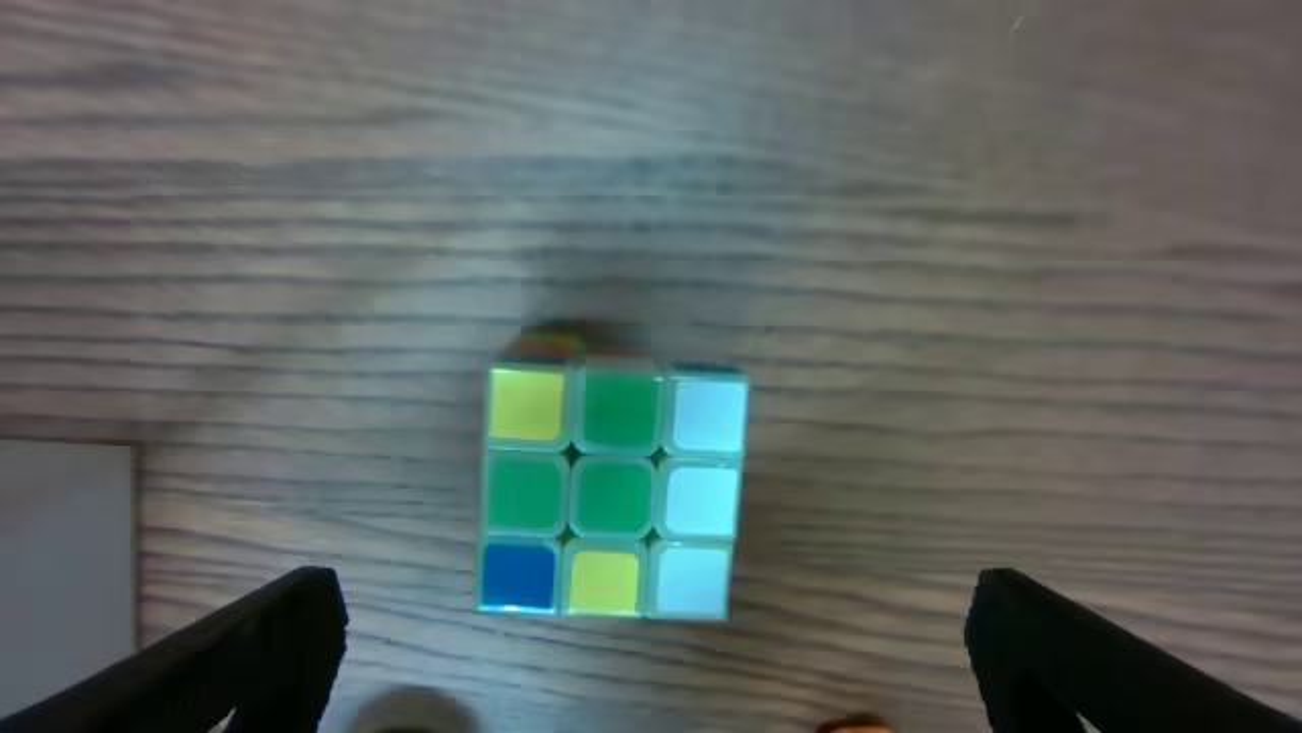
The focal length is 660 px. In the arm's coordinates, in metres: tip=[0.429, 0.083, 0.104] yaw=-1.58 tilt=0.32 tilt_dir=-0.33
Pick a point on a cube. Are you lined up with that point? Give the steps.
Cube: pixel (688, 579)
Where the gripper would land: (622, 494)
Offset right in the image ≈ 0.015 m
Offset up in the image ≈ -0.020 m
Image right, in the arm's axes = (cos(yaw), sin(yaw)) = (cos(-1.58), sin(-1.58)) = (-0.009, -1.000)
Image up, in the arm's axes = (-sin(yaw), cos(yaw)) = (1.000, -0.009)
Move = offset right × image right + offset up × image up = 0.015 × (-0.009, -1.000) + (-0.020) × (1.000, -0.009) = (-0.020, -0.015) m
Target = tip + move = (0.429, 0.083) + (-0.020, -0.015) = (0.409, 0.068) m
Distance to move = √((-0.020)² + (-0.015)²) = 0.025 m
Lined up (within 0.02 m)? 0.025 ≥ 0.02, so no
